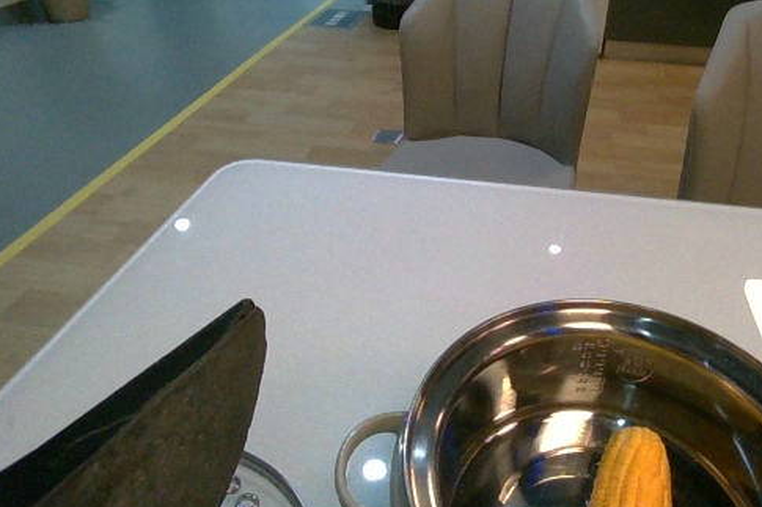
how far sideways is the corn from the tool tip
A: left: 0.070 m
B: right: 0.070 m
B

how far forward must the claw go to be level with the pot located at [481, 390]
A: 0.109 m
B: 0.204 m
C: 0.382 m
B

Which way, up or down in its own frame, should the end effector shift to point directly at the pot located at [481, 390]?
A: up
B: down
B

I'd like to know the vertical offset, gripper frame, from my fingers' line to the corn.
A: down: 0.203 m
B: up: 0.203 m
A

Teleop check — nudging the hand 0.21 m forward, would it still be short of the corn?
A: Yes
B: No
B

